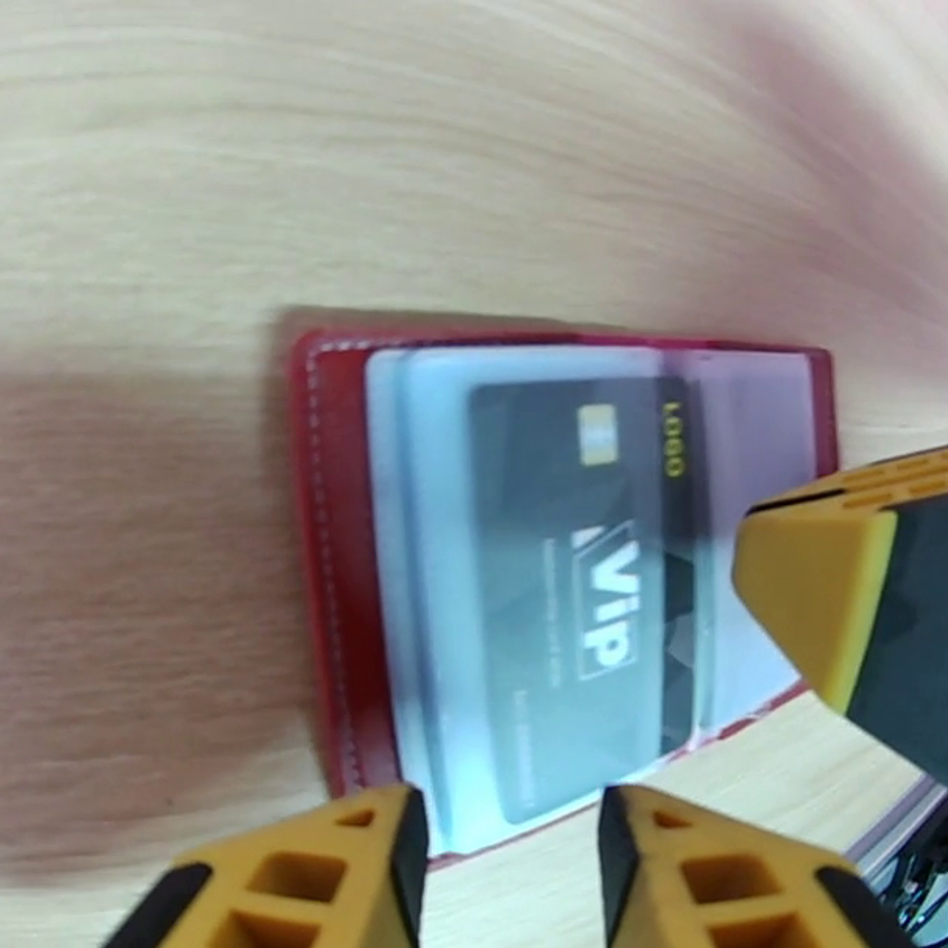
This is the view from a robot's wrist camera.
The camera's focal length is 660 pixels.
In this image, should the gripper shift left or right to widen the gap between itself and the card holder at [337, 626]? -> Right
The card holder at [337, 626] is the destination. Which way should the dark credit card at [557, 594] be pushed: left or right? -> Left
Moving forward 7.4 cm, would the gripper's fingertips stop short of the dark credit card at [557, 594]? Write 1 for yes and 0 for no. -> 0
